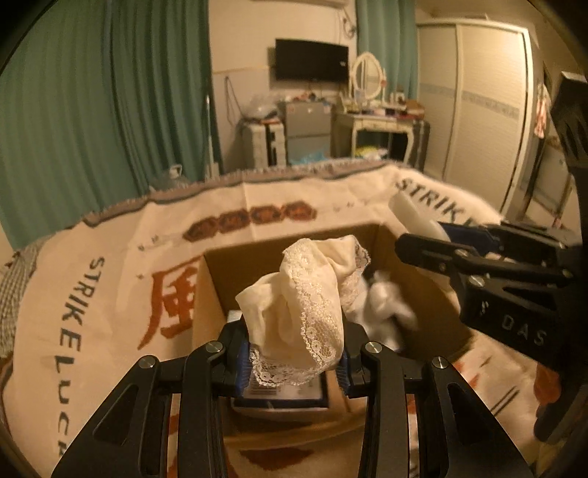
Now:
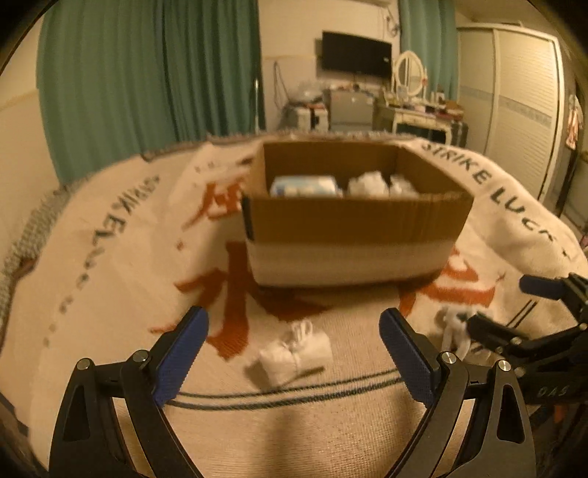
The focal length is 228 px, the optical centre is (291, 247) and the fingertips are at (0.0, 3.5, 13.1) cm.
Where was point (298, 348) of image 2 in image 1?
out of view
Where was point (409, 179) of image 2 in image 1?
[398, 281]
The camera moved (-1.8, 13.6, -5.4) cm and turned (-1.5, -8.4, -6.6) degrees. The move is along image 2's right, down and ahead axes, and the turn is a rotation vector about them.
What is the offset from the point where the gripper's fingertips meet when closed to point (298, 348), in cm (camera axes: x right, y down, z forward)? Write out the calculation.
Match in image 1: out of view, so can't triangulate
Estimated depth ≈ 16.2 cm
Right of the camera ≈ 0.5 cm
Down from the camera ≈ 7.7 cm
Offset = (right, down, depth) − fingertips = (0.5, 7.7, 16.2) − (0.0, 3.5, 13.1) = (0.5, 4.2, 3.1) cm
Would closing now pinch that exact spot? no
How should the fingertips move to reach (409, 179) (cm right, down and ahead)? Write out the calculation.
Match in image 1: (398, 281)
Lens distortion: too large to triangulate
Estimated depth ≈ 28.5 cm
Right of the camera ≈ 17.1 cm
Down from the camera ≈ -9.8 cm
Offset = (right, down, depth) − fingertips = (17.1, -9.8, 28.5) − (0.0, 3.5, 13.1) = (17.1, -13.3, 15.4) cm
Would closing now pinch that exact spot? no
